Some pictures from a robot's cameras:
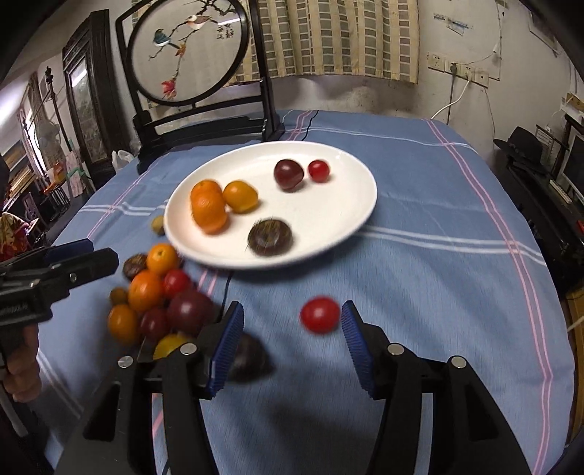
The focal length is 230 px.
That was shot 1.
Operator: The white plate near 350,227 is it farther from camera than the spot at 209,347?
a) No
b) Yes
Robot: b)
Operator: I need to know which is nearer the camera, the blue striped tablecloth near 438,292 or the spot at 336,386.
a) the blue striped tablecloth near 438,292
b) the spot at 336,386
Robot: b)
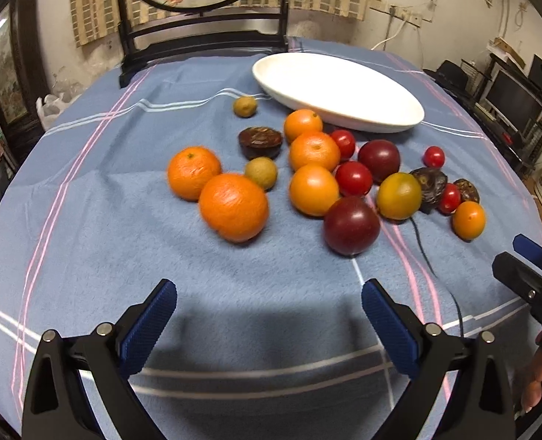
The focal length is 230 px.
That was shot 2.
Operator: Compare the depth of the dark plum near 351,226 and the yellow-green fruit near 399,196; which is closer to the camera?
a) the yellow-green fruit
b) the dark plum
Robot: b)
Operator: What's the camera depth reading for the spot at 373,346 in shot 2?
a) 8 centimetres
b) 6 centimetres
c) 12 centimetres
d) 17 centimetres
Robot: c)
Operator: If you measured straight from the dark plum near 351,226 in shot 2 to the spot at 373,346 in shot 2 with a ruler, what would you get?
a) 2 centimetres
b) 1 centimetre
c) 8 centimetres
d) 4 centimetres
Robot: c)
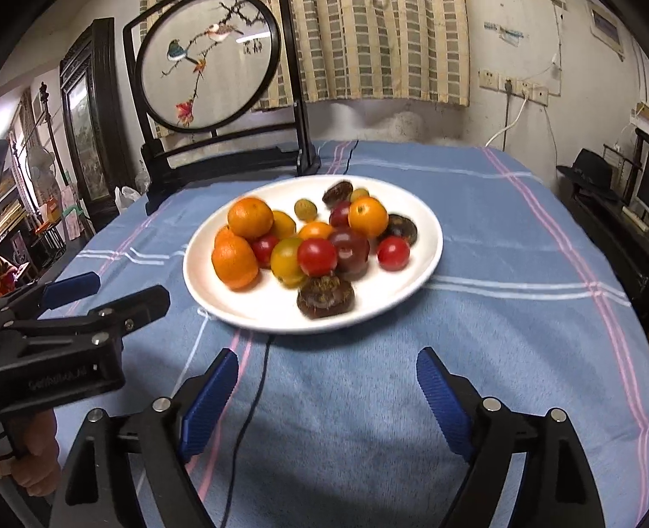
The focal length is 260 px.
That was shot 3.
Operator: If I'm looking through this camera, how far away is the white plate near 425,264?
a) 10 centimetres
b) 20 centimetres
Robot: b)
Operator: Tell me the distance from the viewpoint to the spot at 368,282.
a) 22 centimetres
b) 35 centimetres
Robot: a)
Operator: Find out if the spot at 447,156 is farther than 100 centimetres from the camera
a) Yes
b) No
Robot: b)
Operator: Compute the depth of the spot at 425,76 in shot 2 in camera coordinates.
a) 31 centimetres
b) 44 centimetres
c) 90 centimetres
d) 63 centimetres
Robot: b)
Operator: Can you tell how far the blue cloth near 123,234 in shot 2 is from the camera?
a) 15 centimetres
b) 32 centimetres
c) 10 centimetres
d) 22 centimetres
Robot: a)
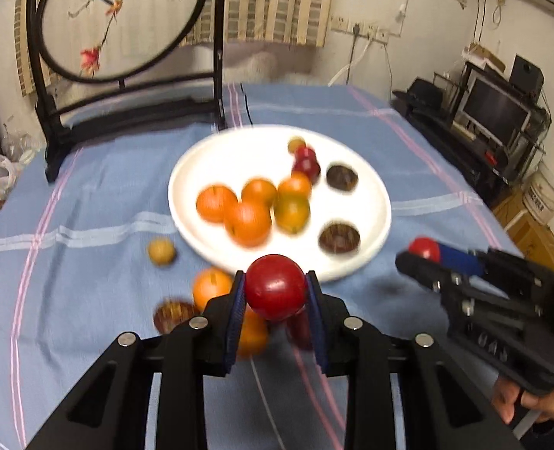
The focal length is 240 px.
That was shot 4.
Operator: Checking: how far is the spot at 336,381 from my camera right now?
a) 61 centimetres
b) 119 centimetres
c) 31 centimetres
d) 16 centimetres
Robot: d)
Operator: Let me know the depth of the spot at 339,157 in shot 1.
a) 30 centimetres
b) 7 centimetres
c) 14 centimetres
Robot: a)
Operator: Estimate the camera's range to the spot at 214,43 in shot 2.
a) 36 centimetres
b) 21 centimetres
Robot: a)
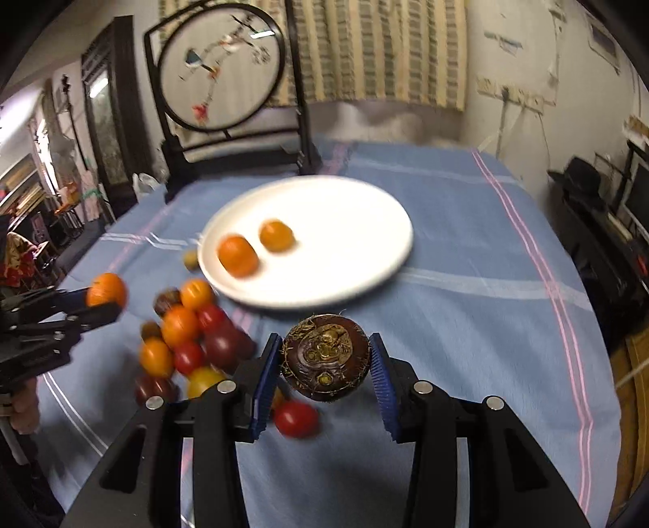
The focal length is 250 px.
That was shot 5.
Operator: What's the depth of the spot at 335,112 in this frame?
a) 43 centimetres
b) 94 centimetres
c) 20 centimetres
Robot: b)
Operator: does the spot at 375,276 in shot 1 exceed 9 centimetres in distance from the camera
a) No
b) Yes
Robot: b)
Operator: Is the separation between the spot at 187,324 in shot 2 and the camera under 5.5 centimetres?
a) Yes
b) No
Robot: b)
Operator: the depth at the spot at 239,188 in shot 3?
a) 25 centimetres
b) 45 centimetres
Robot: b)
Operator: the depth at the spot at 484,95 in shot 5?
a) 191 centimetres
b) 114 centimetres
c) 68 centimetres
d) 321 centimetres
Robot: c)
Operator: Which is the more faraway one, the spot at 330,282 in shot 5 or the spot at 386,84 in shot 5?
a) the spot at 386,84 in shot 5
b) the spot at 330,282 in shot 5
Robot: a)
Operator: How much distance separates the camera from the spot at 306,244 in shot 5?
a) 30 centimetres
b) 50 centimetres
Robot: a)
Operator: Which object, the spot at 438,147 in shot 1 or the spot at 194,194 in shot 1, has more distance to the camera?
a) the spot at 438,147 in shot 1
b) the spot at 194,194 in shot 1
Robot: a)
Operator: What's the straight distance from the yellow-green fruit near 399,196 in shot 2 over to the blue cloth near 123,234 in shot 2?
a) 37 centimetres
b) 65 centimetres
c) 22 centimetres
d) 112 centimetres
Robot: c)
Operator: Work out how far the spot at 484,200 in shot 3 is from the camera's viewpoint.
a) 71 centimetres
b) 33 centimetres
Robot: b)
